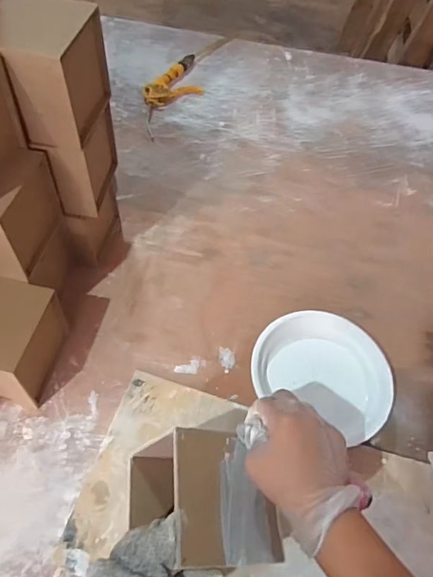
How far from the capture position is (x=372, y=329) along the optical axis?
63.3 cm

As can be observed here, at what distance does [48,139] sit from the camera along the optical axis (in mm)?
490

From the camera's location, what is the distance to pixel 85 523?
0.480 m

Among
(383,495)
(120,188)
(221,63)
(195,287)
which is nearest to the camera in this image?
(383,495)

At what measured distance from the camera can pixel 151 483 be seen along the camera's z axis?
46.6cm

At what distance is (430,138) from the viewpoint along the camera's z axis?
91.3 cm

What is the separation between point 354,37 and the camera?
7.541ft

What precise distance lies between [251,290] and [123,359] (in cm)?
21.9

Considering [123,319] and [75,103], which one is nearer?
[75,103]

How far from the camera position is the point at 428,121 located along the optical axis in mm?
941

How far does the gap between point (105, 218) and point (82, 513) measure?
1.296 ft

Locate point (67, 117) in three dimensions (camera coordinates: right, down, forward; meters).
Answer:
(-0.159, -0.183, 0.459)

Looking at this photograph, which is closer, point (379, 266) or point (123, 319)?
point (123, 319)

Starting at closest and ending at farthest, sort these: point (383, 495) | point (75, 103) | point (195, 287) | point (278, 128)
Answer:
point (75, 103), point (383, 495), point (195, 287), point (278, 128)

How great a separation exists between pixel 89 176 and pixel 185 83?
502mm

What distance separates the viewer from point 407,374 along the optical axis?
24.13 inches

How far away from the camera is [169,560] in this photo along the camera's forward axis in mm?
345

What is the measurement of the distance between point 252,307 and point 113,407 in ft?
0.797

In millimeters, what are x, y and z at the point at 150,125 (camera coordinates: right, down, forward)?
(-132, -326, 861)

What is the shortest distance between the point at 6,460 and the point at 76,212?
0.317 meters

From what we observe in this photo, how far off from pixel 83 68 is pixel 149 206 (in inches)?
12.52

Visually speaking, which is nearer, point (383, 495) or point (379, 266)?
point (383, 495)

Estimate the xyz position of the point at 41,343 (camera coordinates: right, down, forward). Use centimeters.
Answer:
(-21.0, 6.6, 51.7)
